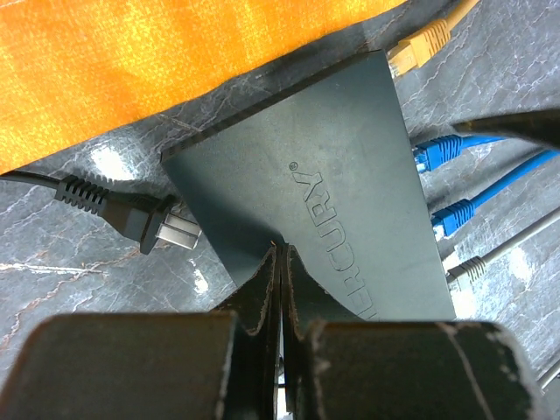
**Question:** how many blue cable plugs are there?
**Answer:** there are two blue plugs.

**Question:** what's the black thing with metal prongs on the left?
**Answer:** a power plug

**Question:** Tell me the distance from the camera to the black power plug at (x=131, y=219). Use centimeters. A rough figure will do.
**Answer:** 13

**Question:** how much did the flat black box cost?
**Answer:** i can't tell its price from the photo.

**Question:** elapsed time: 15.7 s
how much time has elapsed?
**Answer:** 15.7 seconds

